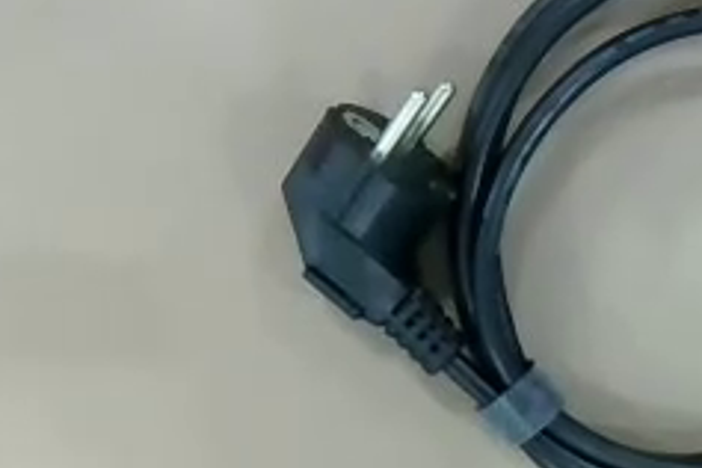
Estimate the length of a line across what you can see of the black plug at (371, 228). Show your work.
Real span ~ 3.3 cm
Edge pixels: (295, 230), (437, 228)
Apparent span = sqrt((437 - 295)**2 + (230 - 228)**2) = 142 px
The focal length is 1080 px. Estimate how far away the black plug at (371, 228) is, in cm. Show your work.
Distance from the camera = focal length * real span / apparent span = 1080 * 3.3 / 142 = 25.1 cm
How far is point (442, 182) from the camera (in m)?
0.250
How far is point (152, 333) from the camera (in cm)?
27.1
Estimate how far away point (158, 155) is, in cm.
26.5
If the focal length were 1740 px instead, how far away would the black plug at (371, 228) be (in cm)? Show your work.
Distance from the camera = focal length * real span / apparent span = 1740 * 3.3 / 142 = 40.4 cm
